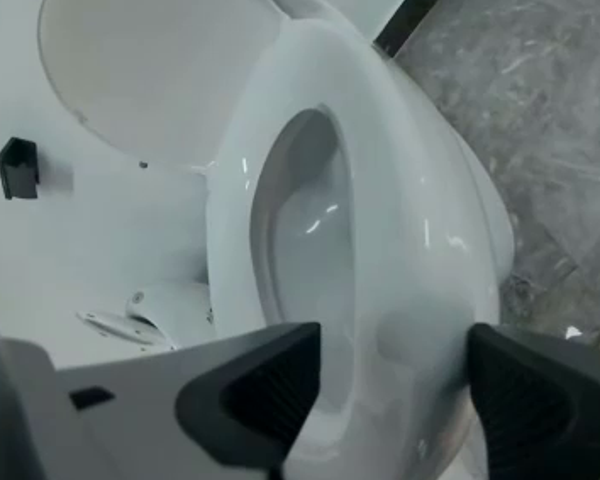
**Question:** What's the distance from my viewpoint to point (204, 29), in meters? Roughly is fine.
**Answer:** 0.31m

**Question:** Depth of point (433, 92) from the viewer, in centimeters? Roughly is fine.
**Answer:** 56cm

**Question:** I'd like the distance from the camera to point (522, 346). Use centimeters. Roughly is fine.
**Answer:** 5cm

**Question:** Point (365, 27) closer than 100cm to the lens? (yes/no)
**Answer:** yes

